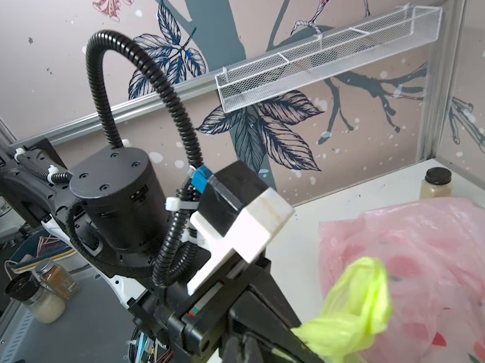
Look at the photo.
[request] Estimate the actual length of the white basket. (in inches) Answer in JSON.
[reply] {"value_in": 17.8}
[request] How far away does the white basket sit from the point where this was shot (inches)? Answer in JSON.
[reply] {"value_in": 21.5}
